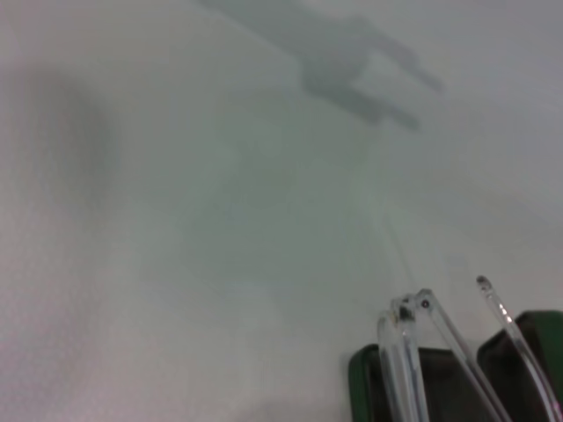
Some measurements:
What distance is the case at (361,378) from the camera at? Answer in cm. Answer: The case at (361,378) appears at a camera distance of 24.2 cm.
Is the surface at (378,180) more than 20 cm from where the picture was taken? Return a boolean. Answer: true
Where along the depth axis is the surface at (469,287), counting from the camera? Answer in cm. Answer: Looking through the camera, the surface at (469,287) is about 31.0 cm away.
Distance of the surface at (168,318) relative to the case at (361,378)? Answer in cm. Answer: The distance separating the case at (361,378) and the surface at (168,318) is roughly 9.1 cm.
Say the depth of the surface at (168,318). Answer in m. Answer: The range from the camera to the surface at (168,318) is 0.241 m.
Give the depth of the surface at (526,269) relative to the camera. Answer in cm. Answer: Measured from the camera, the surface at (526,269) is 33.3 cm away.
